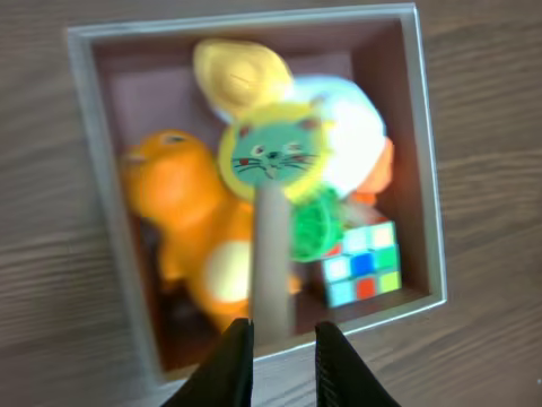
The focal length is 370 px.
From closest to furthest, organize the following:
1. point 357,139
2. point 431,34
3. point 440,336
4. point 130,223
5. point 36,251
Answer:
point 130,223 → point 357,139 → point 36,251 → point 431,34 → point 440,336

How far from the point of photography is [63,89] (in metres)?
0.261

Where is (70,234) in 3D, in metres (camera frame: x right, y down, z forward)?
(-0.146, 0.023, 0.272)

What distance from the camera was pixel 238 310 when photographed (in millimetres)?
235

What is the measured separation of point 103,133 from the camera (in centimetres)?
19.8

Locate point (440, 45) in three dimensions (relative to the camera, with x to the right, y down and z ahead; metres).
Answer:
(0.152, -0.141, 0.320)

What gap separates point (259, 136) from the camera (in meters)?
0.216

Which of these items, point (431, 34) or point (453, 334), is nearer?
point (431, 34)

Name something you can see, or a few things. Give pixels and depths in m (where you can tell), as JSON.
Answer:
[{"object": "wooden stick", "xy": [273, 271]}, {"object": "container", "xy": [105, 169], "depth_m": 0.200}]

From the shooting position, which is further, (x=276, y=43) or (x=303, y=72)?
(x=303, y=72)

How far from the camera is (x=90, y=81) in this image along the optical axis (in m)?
0.192

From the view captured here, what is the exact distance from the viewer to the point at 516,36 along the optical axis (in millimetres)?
336

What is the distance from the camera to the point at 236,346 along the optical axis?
7.8cm

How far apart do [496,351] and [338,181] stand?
28.3 cm

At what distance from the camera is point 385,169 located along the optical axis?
0.259 m

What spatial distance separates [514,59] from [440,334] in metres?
0.275

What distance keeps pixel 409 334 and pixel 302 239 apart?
0.184 meters

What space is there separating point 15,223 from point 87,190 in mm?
53
